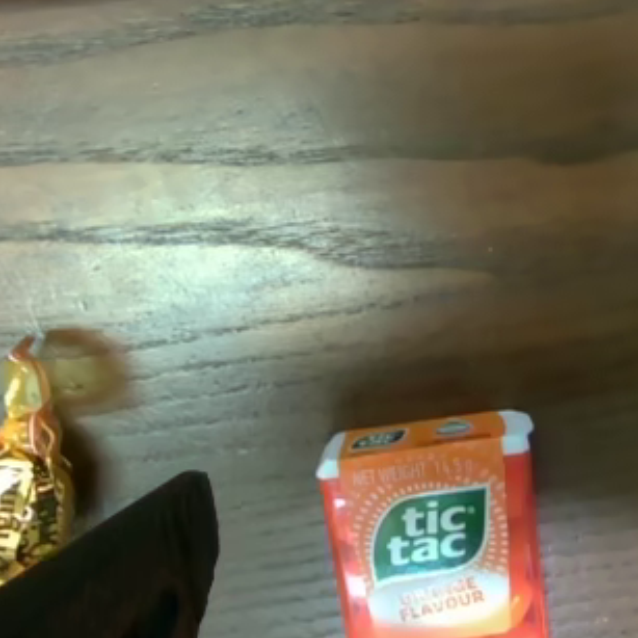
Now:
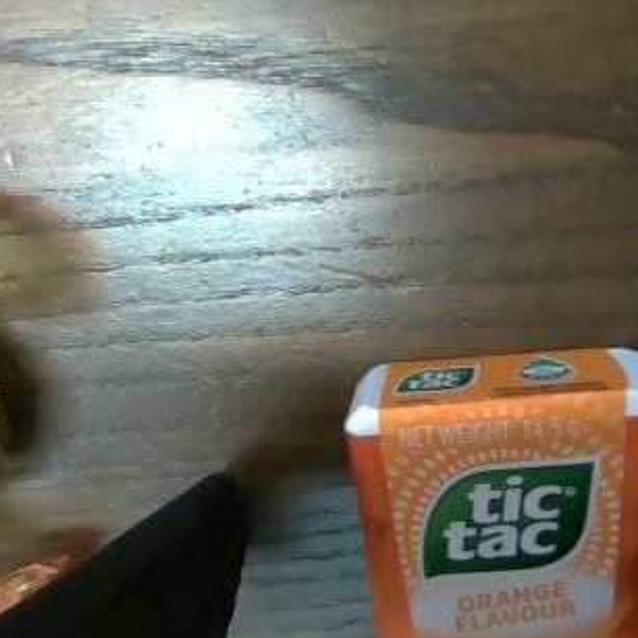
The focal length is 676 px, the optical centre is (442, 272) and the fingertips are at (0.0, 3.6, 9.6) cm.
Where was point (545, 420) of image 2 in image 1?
[449, 461]
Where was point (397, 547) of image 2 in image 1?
[356, 559]
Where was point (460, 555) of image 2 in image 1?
[399, 562]
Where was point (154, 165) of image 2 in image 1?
[181, 303]
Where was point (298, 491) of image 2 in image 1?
[289, 530]
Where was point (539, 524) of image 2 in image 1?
[452, 535]
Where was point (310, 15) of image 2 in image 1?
[284, 201]
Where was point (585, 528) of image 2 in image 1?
[484, 536]
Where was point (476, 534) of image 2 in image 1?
[409, 545]
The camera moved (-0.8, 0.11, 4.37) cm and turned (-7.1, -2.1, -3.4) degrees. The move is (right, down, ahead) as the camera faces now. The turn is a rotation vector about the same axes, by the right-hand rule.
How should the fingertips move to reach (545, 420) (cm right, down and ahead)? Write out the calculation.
In image 1: (449, 461)
Lens distortion: small
Without the rotation = (449, 461) rotated by (7.1, 2.1, 3.4) degrees = (465, 374)
Shift in x = 465 - 545 = -80 px
Pixels from centre = 465 - 442 = 23 px
Depth = (focal length · move right - pixels from centre · move ahead) / shift = (676 · (-0.8) - 23 · 4.37) / (-80) = (-540.8 - 100.51) / (-80) = -641.31 / (-80) = 8.0 cm
Right of the camera = (x - centre x) · depth / focal length = (545 - 442) · 8.0 / 676 = 1.2 cm
Down from the camera = (y - centre y) · depth / focal length = (420 - 272) · 8.0 / 676 = 1.8 cm
From the fingertips = (right, down, depth) - fingertips = (1.2, 1.8, 8.0) - (0.0, 3.6, 9.6) = (1.2, -1.8, -1.6) cm
Between the fingers? no
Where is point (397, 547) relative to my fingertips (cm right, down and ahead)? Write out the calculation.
In image 1: (356, 559)
Lens distortion: small
Without the rotation = (356, 559) rotated by (7.1, 2.1, 3.4) degrees = (371, 459)
Shift in y = 459 - 547 = -88 px
Pixels from centre = 459 - 272 = 187 px
Depth = (focal length · move down - pixels from centre · move ahead) / shift = (676 · 0.11 - 187 · 4.37) / (-88) = (74.36 - 817.19) / (-88) = -742.83 / (-88) = 8.4 cm
Right of the camera = (x - centre x) · depth / focal length = (397 - 442) · 8.4 / 676 = -0.6 cm
Down from the camera = (y - centre y) · depth / focal length = (547 - 272) · 8.4 / 676 = 3.4 cm
From the fingertips = (right, down, depth) - fingertips = (-0.6, 3.4, 8.4) - (0.0, 3.6, 9.6) = (-0.6, -0.2, -1.2) cm
Between the fingers? yes
